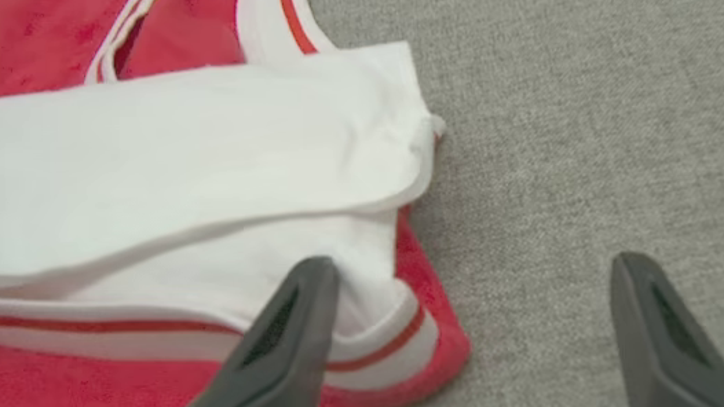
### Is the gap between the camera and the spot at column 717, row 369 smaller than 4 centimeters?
no

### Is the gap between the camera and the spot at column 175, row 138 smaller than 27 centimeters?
yes

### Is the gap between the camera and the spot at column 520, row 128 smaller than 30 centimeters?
yes

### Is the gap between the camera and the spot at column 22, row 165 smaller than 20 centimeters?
yes

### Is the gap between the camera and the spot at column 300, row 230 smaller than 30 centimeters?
yes

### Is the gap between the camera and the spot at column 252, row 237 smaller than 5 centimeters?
no

